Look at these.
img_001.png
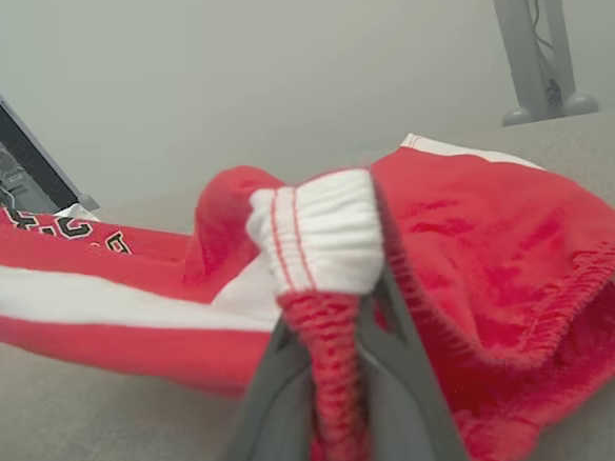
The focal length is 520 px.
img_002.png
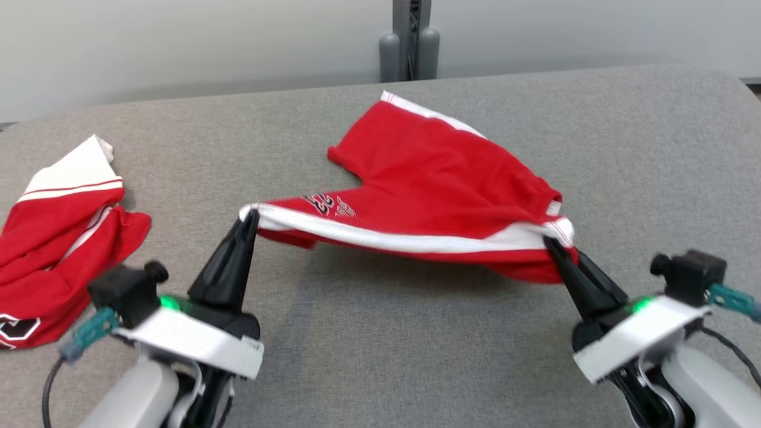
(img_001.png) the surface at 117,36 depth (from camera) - 828 millimeters
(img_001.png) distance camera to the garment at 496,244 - 189 millimeters
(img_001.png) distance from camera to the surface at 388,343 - 75 millimeters
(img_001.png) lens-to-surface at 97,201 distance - 1126 millimeters
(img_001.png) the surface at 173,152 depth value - 947 millimeters
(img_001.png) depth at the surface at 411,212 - 222 millimeters
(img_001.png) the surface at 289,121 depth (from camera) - 798 millimeters
